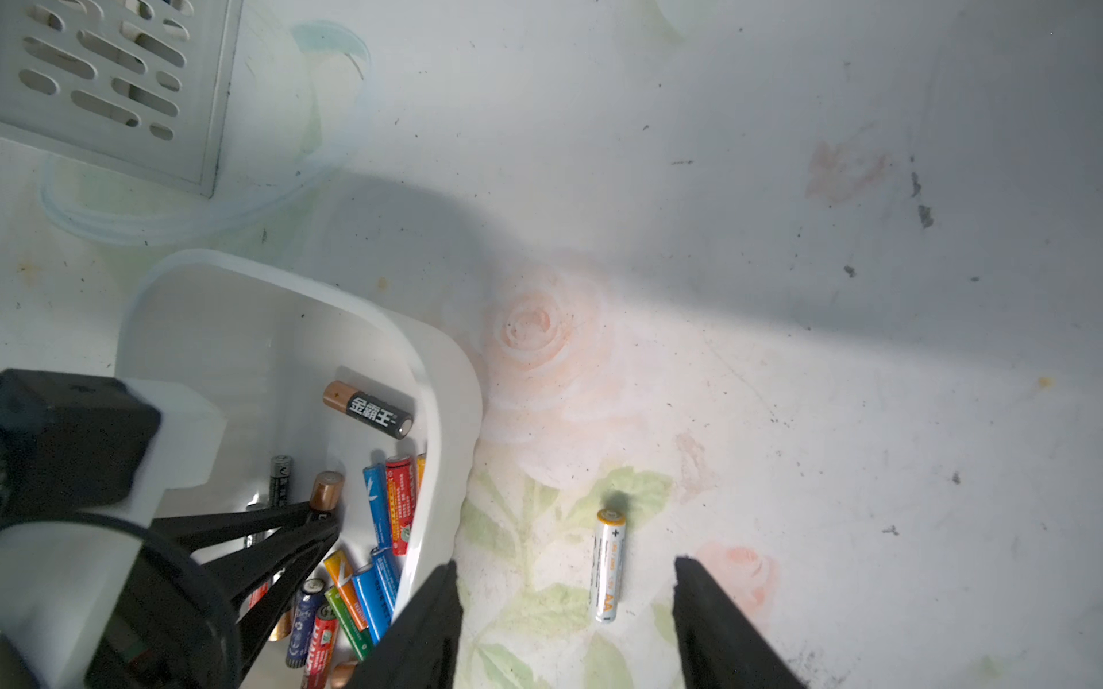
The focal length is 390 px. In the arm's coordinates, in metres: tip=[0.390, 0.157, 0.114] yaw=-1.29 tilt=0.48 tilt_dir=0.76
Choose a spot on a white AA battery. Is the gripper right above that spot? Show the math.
White AA battery: pixel (610, 520)
Going straight down, the gripper lands at: (604, 453)
Offset right in the image ≈ 0.005 m
Offset up in the image ≈ -0.027 m
Image right, in the arm's axes = (cos(yaw), sin(yaw)) = (cos(-1.29), sin(-1.29)) = (0.277, -0.961)
Image up, in the arm's axes = (-sin(yaw), cos(yaw)) = (0.961, 0.277)
Move = offset right × image right + offset up × image up = 0.005 × (0.277, -0.961) + (-0.027) × (0.961, 0.277) = (-0.025, -0.012) m
Target = tip + move = (0.390, 0.157) + (-0.025, -0.012) = (0.365, 0.145) m
Length of the move = √((-0.025)² + (-0.012)²) = 0.028 m
Lined up (within 0.02 m)? 0.028 ≥ 0.02, so no
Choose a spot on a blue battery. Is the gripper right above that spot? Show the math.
Blue battery: pixel (373, 472)
Going straight down, the gripper lands at: (604, 453)
Offset right in the image ≈ -0.128 m
Offset up in the image ≈ -0.016 m
Image right, in the arm's axes = (cos(yaw), sin(yaw)) = (cos(-1.29), sin(-1.29)) = (0.277, -0.961)
Image up, in the arm's axes = (-sin(yaw), cos(yaw)) = (0.961, 0.277)
Move = offset right × image right + offset up × image up = -0.128 × (0.277, -0.961) + (-0.016) × (0.961, 0.277) = (-0.051, 0.119) m
Target = tip + move = (0.390, 0.157) + (-0.051, 0.119) = (0.339, 0.276) m
Length of the move = √((-0.051)² + 0.119²) = 0.129 m
Lined up (within 0.02 m)? 0.129 ≥ 0.02, so no
